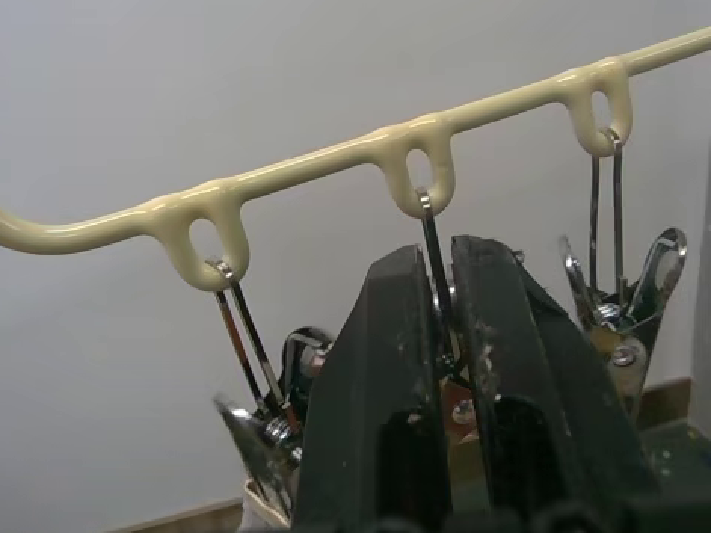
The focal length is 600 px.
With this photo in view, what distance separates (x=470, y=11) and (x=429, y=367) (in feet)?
2.247

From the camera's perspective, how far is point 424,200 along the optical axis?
5.00 inches

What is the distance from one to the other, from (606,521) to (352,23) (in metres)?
0.675

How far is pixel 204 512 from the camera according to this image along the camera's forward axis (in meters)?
0.924

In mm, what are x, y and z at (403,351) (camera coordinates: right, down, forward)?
(6, 10, 75)

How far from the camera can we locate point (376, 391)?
0.070 metres

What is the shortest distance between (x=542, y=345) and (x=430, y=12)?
2.195ft

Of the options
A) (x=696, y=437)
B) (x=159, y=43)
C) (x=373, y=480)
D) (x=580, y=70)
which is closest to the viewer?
(x=373, y=480)

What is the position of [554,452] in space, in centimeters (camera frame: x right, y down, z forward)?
(2.1, 2.0, 6.3)

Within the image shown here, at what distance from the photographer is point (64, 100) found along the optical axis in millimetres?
656

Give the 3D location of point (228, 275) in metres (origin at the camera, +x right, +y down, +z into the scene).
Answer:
(-0.026, 0.002, 0.127)

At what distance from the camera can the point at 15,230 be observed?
130mm

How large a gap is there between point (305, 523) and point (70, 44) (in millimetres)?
690

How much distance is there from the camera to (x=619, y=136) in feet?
0.494

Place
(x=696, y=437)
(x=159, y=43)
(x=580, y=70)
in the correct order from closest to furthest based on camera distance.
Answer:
(x=580, y=70) → (x=159, y=43) → (x=696, y=437)

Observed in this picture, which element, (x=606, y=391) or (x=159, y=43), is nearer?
(x=606, y=391)

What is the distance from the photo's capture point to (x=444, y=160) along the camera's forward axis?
123 mm

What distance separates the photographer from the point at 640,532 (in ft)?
0.157

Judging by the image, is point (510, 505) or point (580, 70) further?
point (580, 70)

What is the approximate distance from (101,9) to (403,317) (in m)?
0.663

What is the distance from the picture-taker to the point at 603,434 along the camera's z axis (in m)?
0.064

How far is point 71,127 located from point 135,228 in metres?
0.626
